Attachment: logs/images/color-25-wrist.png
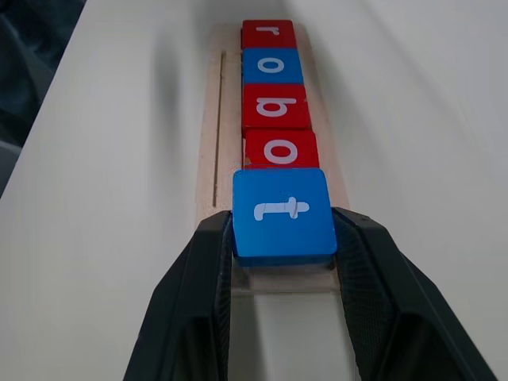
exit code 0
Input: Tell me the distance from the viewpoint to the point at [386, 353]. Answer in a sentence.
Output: Seen from the camera, the point at [386, 353] lies at a depth of 63 mm.
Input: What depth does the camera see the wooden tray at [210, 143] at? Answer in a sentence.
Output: From the viewpoint of this photo, the wooden tray at [210, 143] is 144 mm away.
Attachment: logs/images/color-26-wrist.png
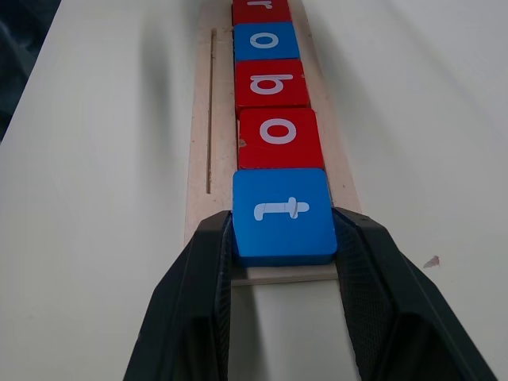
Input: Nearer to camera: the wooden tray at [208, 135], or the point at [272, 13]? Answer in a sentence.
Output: Between the wooden tray at [208, 135] and the point at [272, 13], the one that comes first in depth is the wooden tray at [208, 135].
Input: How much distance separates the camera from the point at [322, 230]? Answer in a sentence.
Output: In camera coordinates, the point at [322, 230] has a depth of 89 mm.
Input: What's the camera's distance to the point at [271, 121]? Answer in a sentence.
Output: The distance between the lens and the point at [271, 121] is 119 mm.
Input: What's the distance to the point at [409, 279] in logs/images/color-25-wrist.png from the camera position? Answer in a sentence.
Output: The range from the camera to the point at [409, 279] in logs/images/color-25-wrist.png is 64 mm.
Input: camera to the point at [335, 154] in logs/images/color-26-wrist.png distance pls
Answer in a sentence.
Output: The point at [335, 154] in logs/images/color-26-wrist.png is at a depth of 125 mm.
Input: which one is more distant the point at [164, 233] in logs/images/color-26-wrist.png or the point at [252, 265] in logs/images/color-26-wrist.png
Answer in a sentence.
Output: Comparing how far the point at [164, 233] in logs/images/color-26-wrist.png and the point at [252, 265] in logs/images/color-26-wrist.png are from the camera, the farther is the point at [164, 233] in logs/images/color-26-wrist.png.
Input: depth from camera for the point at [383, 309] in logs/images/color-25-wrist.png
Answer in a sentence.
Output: Measured from the camera, the point at [383, 309] in logs/images/color-25-wrist.png is 62 mm away.
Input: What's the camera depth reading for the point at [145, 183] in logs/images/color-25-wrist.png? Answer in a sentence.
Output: From where the picture was taken, the point at [145, 183] in logs/images/color-25-wrist.png is about 144 mm away.
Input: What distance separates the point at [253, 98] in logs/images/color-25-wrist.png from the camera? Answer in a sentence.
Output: The point at [253, 98] in logs/images/color-25-wrist.png sits 137 mm from the camera.
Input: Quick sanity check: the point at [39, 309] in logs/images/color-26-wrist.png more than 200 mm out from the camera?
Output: No
